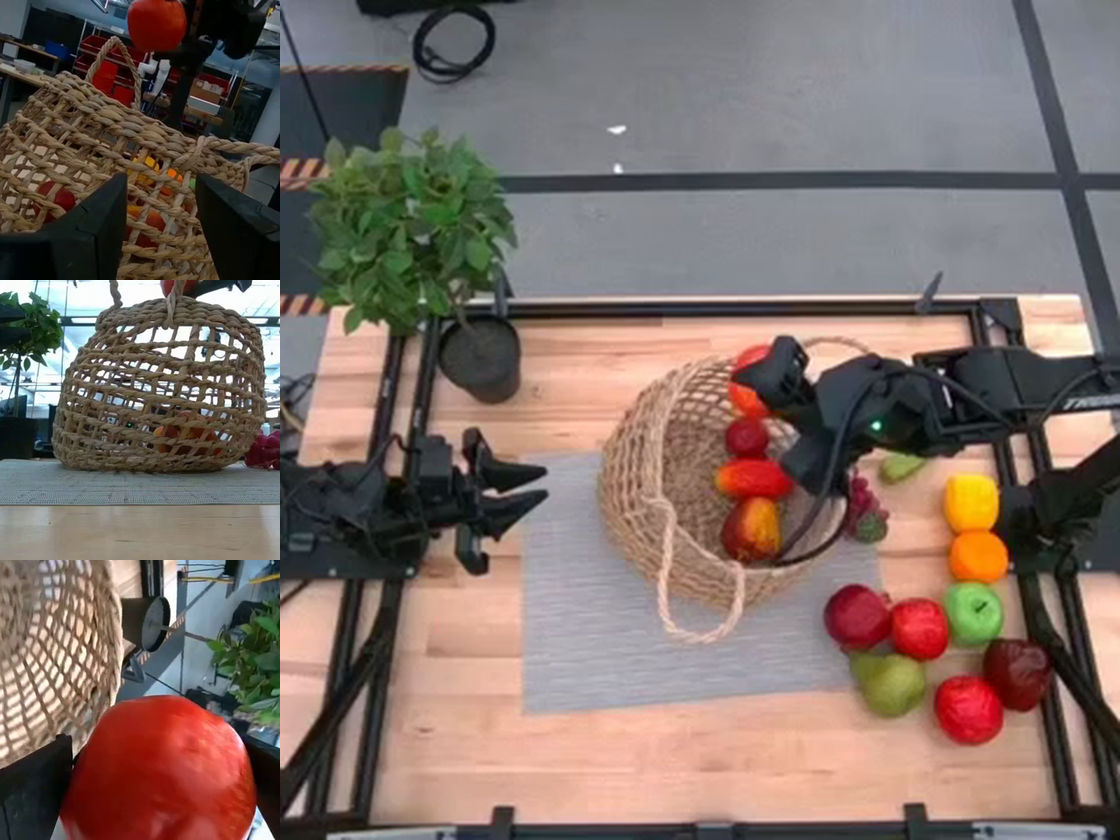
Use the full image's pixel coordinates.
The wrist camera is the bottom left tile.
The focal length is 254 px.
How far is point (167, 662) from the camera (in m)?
3.02
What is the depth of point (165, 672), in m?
3.07
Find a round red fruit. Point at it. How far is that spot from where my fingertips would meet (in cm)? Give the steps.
Where the fingertips would meet: pixel (159, 745), depth ≈ 10.9 cm
Round red fruit: pixel (160, 770), depth ≈ 7.4 cm
Forward = object depth − fingertip depth = 7.4 − 10.9 = -3.5 cm
Right of the fingertips ≈ -0.3 cm
Down from the fingertips ≈ 0.2 cm
Total distance = √(forward² + right² + down²) = √((-3.5)² + (-0.3)² + 0.2²) = 3.5 cm
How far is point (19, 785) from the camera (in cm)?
6.4
